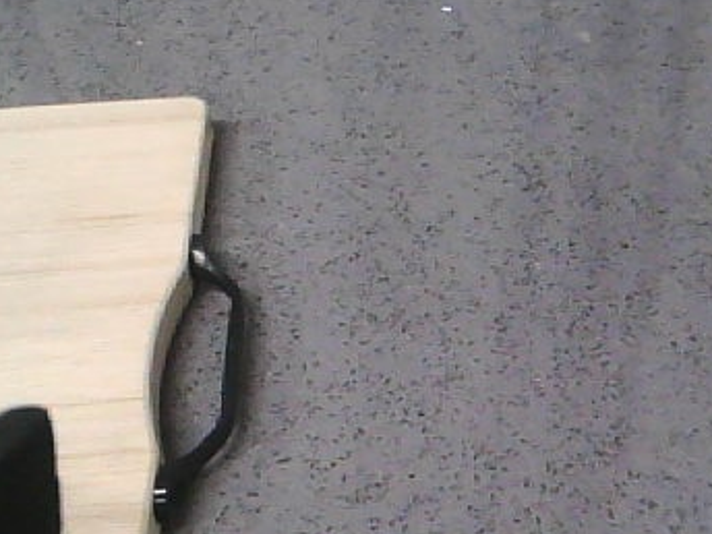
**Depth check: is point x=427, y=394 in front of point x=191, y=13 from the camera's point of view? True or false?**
true

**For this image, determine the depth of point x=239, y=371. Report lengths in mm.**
360

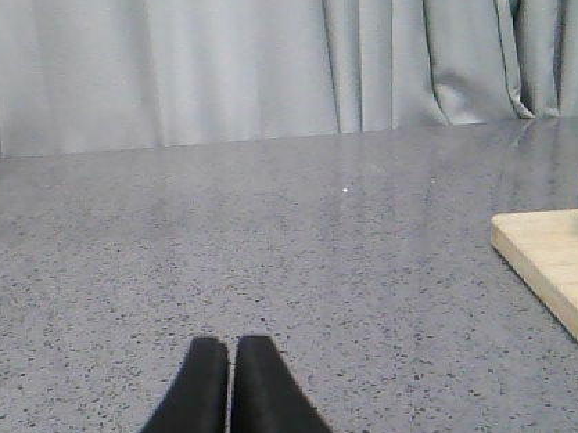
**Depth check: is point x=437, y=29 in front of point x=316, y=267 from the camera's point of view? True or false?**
false

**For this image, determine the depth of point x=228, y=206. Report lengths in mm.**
526

